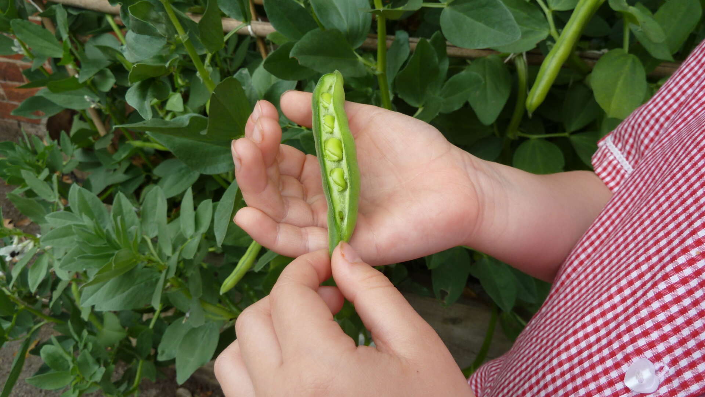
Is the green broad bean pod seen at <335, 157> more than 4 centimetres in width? nope
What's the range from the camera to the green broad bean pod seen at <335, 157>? roughly 319 millimetres
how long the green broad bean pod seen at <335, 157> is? roughly 85 millimetres
